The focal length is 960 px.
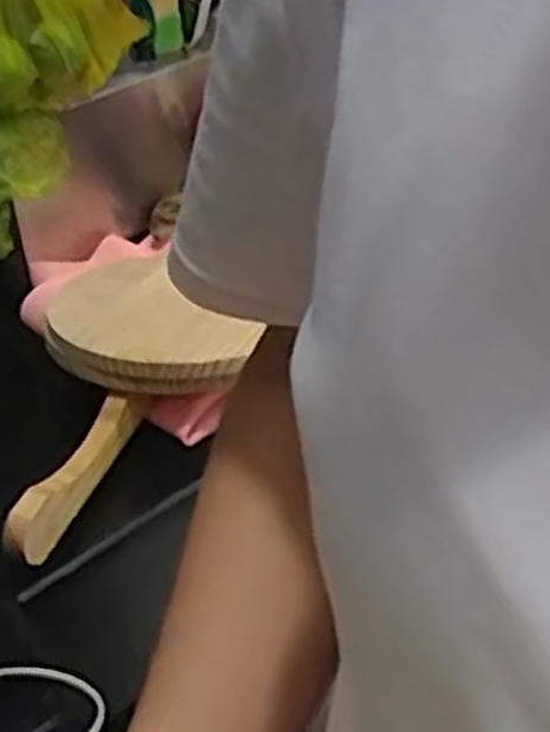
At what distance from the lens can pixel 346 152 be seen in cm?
21.2

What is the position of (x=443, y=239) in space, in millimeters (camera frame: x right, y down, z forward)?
(33, -25, 187)

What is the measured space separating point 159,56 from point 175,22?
3.3cm

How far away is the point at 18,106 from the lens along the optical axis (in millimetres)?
642

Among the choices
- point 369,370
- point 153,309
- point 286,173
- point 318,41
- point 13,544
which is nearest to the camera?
point 369,370

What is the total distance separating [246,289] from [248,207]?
3.2 cm

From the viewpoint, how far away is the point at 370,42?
207 millimetres

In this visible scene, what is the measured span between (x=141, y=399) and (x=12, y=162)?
0.199m

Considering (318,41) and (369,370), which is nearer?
(369,370)

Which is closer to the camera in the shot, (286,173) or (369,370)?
(369,370)

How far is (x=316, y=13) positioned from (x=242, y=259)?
0.097 m

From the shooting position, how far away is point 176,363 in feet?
1.988

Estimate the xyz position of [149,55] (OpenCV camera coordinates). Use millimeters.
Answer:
(-105, -260, 778)

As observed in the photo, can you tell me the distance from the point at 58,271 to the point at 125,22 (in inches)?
7.96

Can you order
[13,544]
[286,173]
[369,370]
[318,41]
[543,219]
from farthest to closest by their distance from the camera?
[13,544] → [286,173] → [318,41] → [369,370] → [543,219]

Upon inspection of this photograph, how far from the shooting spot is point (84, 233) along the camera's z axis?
839 millimetres

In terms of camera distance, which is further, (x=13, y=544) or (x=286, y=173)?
(x=13, y=544)

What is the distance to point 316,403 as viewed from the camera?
21.6 centimetres

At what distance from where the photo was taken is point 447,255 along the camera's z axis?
0.186m

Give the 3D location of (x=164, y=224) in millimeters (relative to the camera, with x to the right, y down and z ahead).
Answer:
(-96, -124, 826)

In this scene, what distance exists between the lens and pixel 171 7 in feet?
2.485

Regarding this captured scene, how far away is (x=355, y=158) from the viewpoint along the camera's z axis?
20.9cm

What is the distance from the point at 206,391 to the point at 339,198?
0.420 metres
